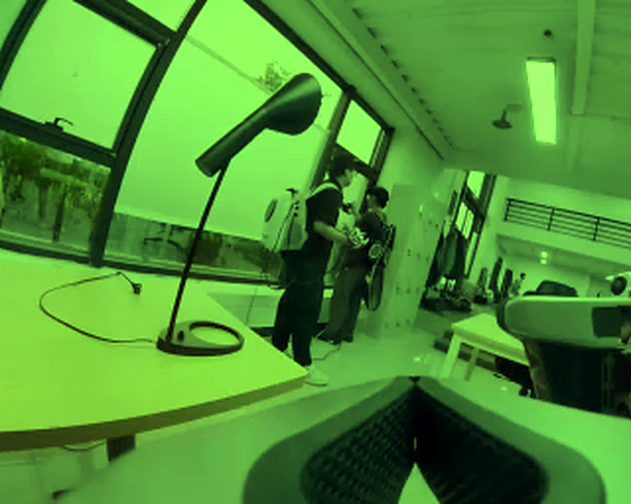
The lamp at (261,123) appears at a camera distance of 0.59 meters.
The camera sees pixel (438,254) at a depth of 4.45 meters.
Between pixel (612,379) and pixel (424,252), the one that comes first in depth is pixel (612,379).
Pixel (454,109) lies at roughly 3.03 meters from the camera.
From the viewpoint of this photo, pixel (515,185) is 4.61 meters away.
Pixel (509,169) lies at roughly 3.56 meters from the camera.
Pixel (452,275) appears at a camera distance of 4.53 meters.
